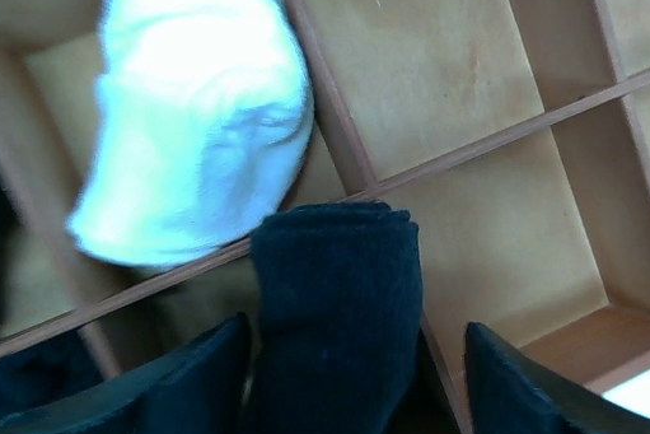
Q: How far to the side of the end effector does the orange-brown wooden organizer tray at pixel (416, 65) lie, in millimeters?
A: right: 19
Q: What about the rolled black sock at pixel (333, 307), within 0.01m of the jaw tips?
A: no
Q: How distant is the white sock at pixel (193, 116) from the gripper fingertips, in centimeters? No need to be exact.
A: 7
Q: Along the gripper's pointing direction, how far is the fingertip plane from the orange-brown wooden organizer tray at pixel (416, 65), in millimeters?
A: 92
